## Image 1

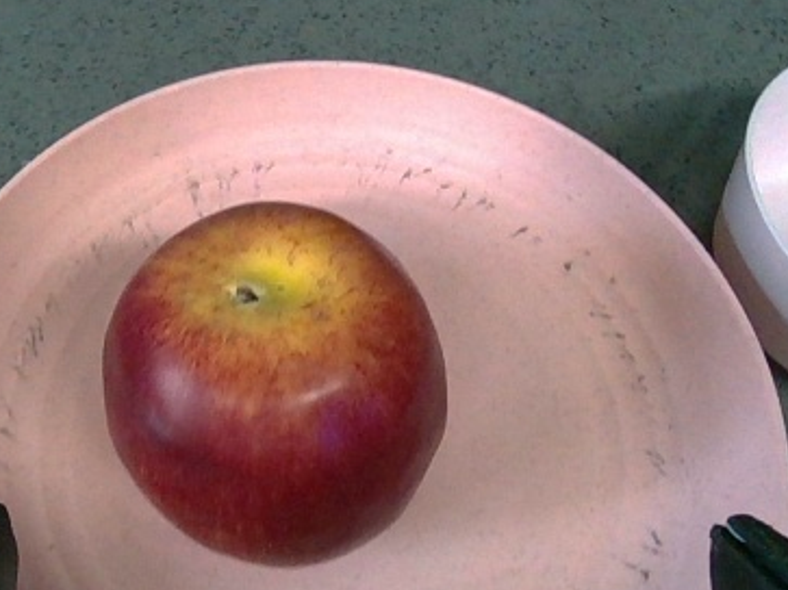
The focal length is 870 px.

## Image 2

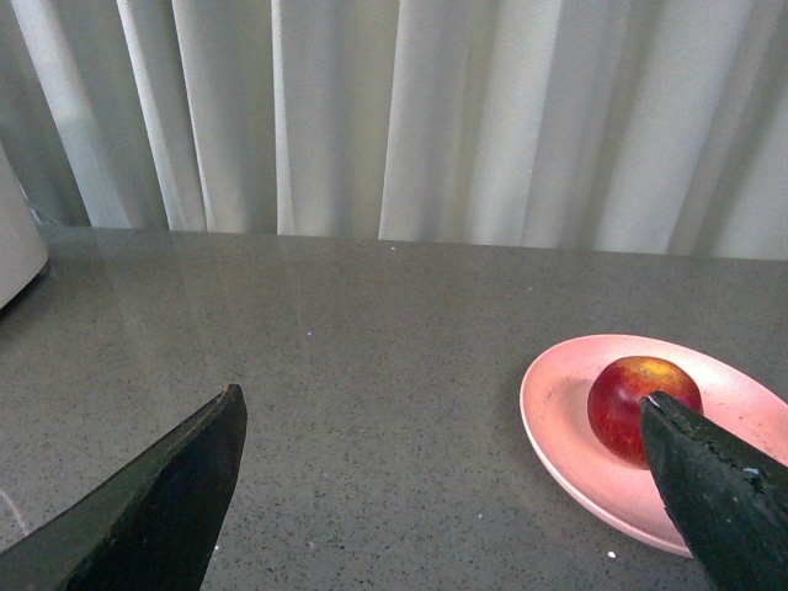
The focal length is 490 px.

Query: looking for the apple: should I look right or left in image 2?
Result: right
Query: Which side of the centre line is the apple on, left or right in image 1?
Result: left
